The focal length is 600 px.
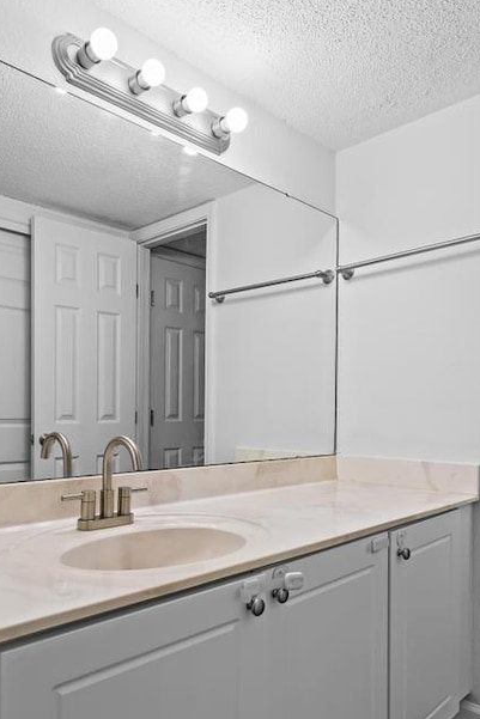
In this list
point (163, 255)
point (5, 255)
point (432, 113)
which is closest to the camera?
point (5, 255)

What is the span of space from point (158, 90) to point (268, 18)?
353 millimetres

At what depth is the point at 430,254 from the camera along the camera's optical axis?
7.29 feet

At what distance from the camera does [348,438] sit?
2.42m

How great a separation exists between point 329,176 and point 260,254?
0.55m

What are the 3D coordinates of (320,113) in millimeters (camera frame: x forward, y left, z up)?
(2287, -281, 862)

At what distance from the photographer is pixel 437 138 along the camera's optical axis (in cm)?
227

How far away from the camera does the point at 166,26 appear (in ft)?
5.90

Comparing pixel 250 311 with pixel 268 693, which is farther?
pixel 250 311

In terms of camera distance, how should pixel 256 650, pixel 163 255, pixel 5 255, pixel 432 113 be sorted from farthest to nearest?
1. pixel 432 113
2. pixel 163 255
3. pixel 5 255
4. pixel 256 650

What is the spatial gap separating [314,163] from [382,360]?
82 cm

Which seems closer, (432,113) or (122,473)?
(122,473)

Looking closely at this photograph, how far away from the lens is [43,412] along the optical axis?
152cm

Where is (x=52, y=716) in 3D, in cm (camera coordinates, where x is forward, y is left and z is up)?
(77, 26, -49)

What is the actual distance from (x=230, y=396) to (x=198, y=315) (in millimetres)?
302

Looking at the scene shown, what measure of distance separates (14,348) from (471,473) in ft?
4.90

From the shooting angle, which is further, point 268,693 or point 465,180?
point 465,180

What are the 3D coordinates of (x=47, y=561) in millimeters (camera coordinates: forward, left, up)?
(1090, 365, -383)

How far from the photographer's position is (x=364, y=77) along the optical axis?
6.85 ft

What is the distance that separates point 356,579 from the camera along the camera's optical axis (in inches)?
55.2

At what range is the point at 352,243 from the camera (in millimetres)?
2484

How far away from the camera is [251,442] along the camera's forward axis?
2.15m

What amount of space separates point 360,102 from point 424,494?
4.49 feet
